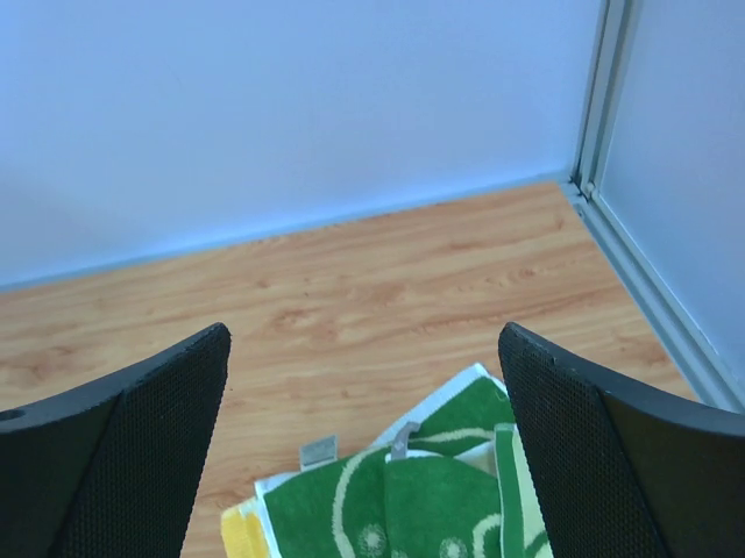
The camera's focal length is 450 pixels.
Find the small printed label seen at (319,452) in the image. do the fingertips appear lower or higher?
higher
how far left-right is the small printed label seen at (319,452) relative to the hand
left by 0.037 metres
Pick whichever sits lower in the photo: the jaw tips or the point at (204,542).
the point at (204,542)
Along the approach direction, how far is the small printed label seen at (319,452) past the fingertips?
0.045 metres
